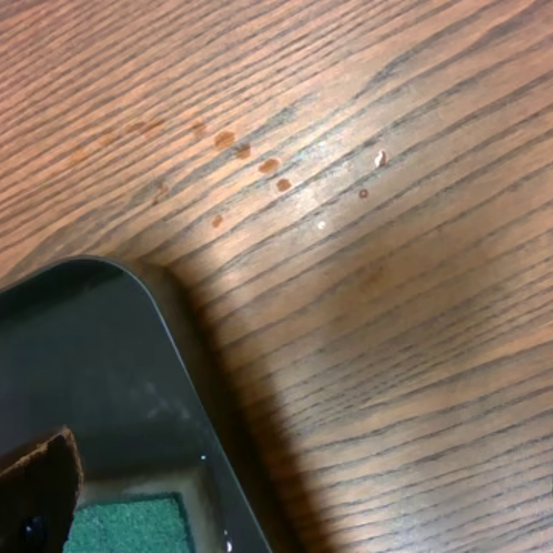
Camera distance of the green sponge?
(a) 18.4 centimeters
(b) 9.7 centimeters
a
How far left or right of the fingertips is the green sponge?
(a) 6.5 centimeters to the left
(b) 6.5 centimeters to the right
a
